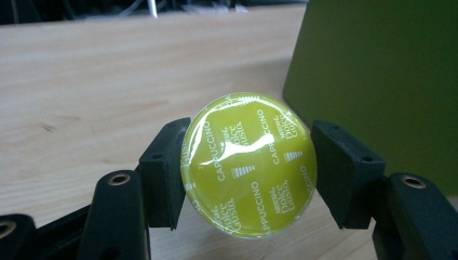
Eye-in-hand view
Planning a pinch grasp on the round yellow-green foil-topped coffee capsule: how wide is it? 0.051 metres
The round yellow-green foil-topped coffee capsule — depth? 0.088 metres
